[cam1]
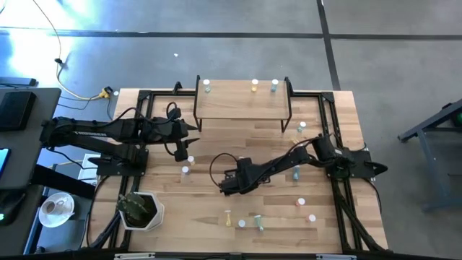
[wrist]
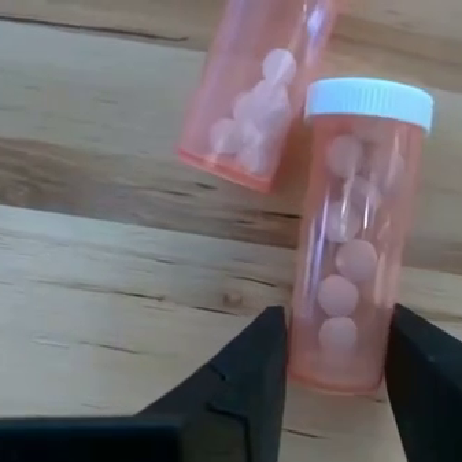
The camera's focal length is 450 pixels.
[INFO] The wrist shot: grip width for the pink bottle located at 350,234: 0.9 inches
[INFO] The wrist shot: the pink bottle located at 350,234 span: 2.6 inches
